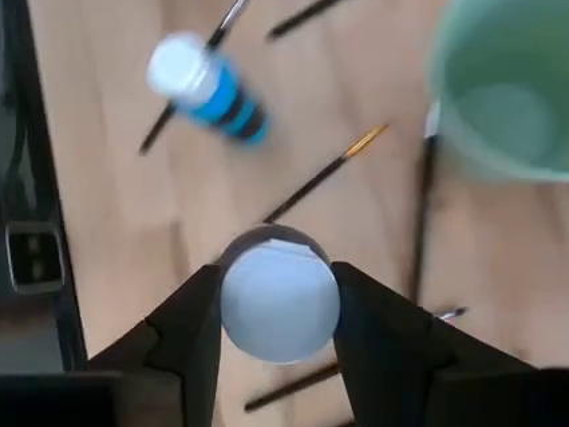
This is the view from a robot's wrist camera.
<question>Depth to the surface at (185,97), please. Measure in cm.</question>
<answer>approximately 19.9 cm</answer>
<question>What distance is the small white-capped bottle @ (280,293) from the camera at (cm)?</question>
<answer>approximately 9.7 cm</answer>
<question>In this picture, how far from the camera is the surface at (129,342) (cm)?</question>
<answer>approximately 6.5 cm</answer>
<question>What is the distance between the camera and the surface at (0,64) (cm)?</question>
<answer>approximately 136.7 cm</answer>
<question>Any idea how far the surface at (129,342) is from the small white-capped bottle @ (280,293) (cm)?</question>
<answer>approximately 3.9 cm</answer>
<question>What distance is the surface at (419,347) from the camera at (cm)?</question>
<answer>approximately 6.7 cm</answer>
